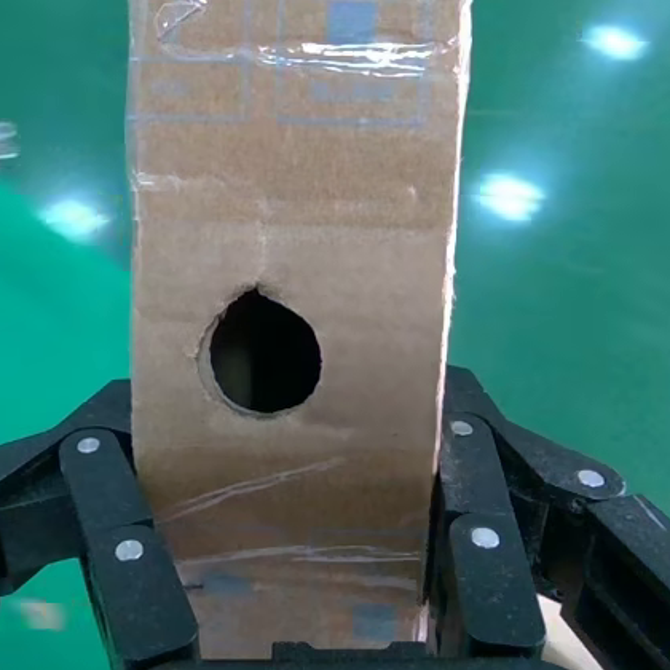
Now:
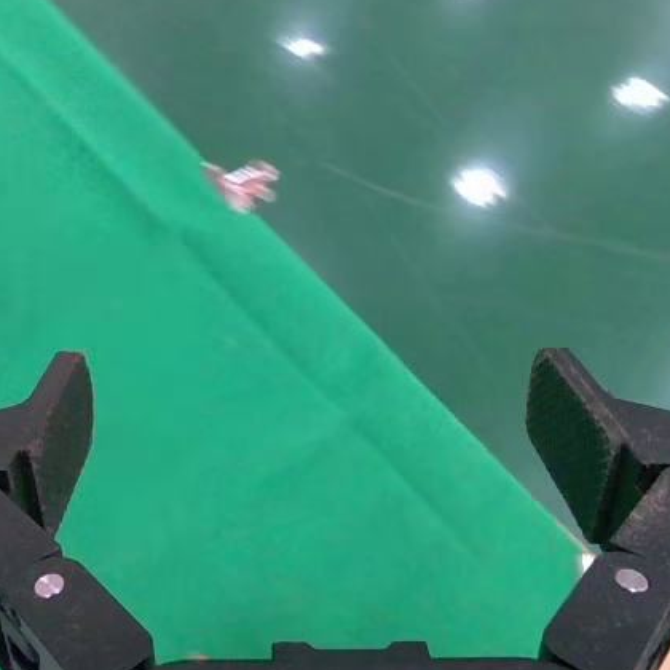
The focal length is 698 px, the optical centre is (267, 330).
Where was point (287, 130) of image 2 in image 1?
[10, 78]
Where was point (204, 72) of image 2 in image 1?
out of view
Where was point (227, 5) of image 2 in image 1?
out of view
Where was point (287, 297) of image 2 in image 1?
[47, 253]
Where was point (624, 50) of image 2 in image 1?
out of view
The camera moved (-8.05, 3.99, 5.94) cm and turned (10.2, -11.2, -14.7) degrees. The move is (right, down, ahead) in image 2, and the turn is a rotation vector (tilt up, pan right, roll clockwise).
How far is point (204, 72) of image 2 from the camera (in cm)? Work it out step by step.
In image 1: out of view, so can't triangulate
Depth ≈ 76.3 cm
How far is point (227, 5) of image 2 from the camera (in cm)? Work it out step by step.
In image 1: out of view, so can't triangulate
Depth ≈ 83.3 cm
